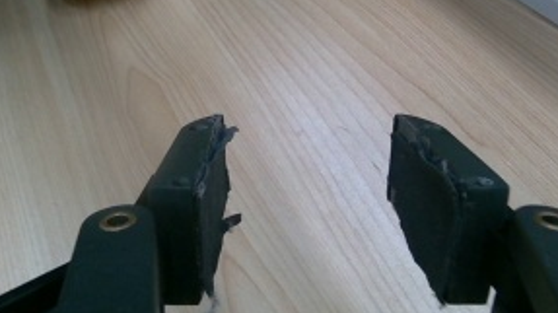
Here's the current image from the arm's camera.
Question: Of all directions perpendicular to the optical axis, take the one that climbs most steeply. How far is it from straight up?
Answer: Roughly 63°

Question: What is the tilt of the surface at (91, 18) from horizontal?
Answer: Roughly 0°

